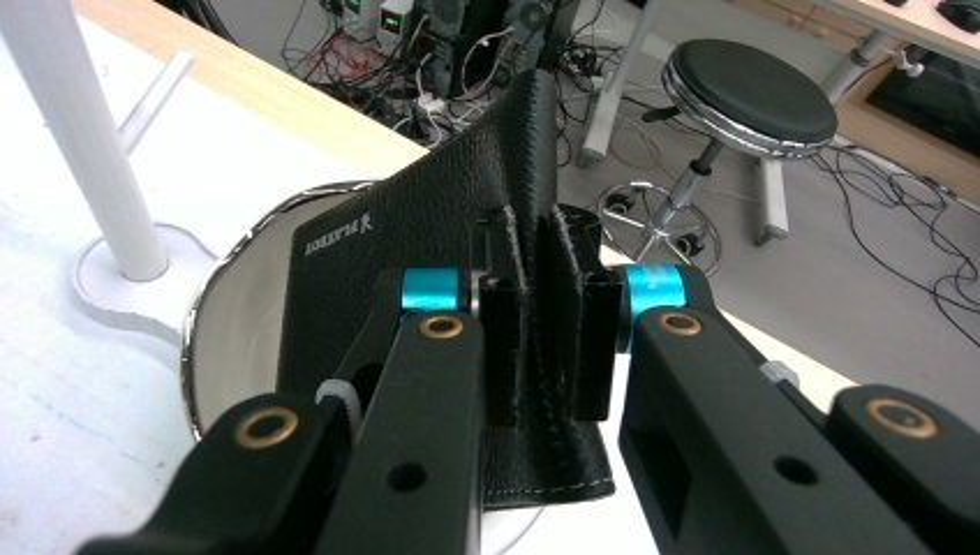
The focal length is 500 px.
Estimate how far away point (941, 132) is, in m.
1.880
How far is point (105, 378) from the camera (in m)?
0.220
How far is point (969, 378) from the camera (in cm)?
134.8
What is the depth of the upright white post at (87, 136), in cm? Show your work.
Physical size ≈ 2.1 cm
Endpoints: (58, 147), (114, 126)
Size in pixels = √((114 − 58)² + (147 − 126)²) = 60 px
Distance from the camera = focal length × physical size / size in pixels = 500 × 2.1 / 60 = 17.5 cm
